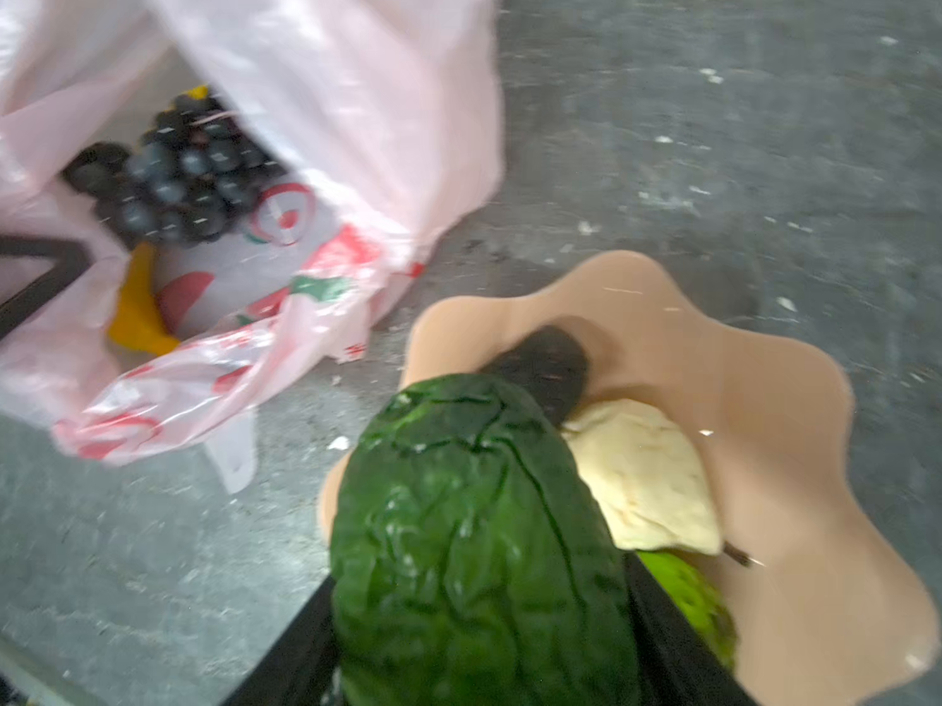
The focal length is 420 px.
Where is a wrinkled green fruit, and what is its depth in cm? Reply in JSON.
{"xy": [481, 597], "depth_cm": 6.4}
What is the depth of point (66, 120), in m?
0.227
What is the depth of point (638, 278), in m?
0.205
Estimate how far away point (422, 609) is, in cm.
6.5
